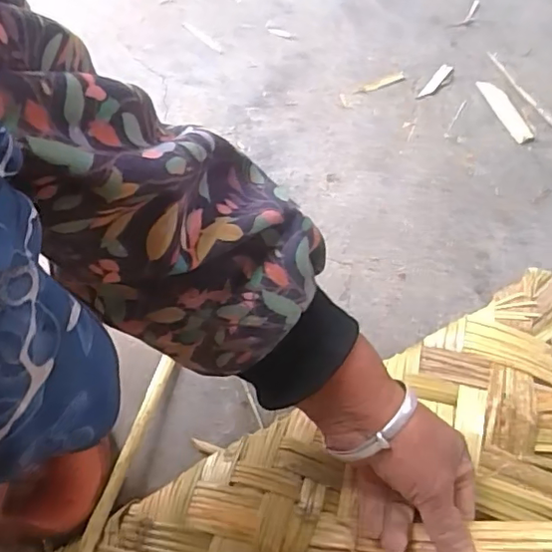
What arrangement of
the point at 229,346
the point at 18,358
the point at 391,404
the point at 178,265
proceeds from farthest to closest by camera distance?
the point at 391,404 → the point at 229,346 → the point at 178,265 → the point at 18,358

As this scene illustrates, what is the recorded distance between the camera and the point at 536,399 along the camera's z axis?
42.3cm

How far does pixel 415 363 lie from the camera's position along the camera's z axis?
44.6cm

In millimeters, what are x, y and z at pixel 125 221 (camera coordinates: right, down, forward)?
(-67, -24, 254)

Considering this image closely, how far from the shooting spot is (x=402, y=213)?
0.504m

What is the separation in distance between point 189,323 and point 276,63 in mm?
349

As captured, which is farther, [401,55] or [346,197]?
[401,55]

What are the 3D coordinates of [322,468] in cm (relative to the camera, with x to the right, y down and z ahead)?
(3.3, 13.6, 40.2)

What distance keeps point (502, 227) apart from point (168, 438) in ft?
1.090

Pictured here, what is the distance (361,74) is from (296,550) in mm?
424

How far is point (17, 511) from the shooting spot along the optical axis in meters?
0.394

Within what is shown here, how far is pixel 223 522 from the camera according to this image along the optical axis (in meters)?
0.386

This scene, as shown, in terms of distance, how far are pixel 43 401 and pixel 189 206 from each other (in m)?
0.153

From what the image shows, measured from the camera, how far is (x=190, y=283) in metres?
0.306

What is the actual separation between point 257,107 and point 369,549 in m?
0.386

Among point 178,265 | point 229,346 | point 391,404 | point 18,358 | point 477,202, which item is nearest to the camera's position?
point 18,358

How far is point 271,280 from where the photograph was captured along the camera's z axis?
29.4cm

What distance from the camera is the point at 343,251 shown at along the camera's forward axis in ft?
1.611

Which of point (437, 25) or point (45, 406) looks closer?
point (45, 406)

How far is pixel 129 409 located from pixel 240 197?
0.219 meters

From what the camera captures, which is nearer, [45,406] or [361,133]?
[45,406]

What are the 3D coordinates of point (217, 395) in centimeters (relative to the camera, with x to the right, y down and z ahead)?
(-4.6, 9.3, 44.7)

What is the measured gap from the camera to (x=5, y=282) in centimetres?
13.1
